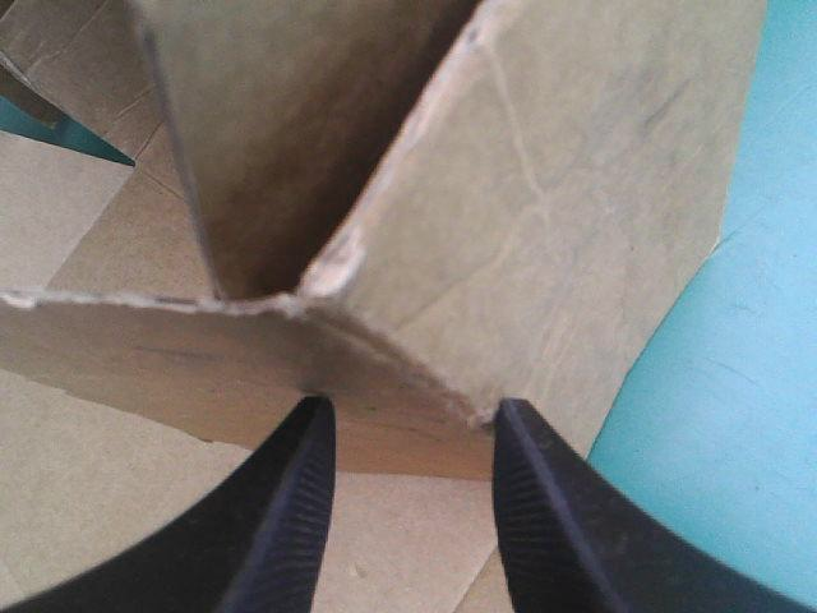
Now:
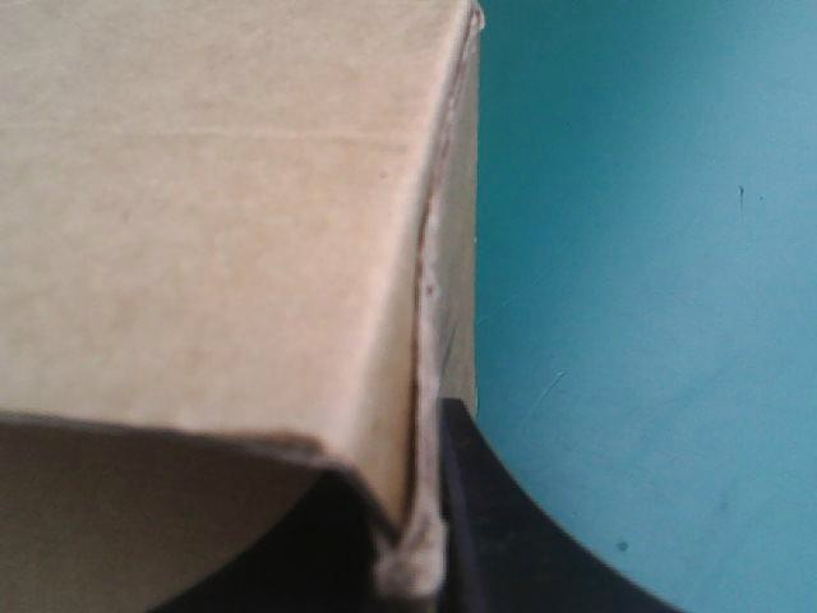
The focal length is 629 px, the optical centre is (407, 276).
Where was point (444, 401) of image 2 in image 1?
on the gripper
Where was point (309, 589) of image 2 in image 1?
on the gripper
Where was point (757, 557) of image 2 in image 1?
out of view
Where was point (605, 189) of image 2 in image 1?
out of view
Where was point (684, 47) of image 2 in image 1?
out of view
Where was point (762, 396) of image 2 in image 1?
out of view
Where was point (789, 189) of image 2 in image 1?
out of view
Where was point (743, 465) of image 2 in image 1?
out of view
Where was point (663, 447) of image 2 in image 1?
out of view
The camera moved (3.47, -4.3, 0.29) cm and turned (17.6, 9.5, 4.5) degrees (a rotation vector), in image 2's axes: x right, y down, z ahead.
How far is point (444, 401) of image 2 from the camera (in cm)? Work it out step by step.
In image 1: it moves with the camera, so can't triangulate
Depth by eye ≈ 11.6 cm
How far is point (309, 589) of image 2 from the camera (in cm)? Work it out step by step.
In image 1: it moves with the camera, so can't triangulate
Depth by eye ≈ 6.2 cm
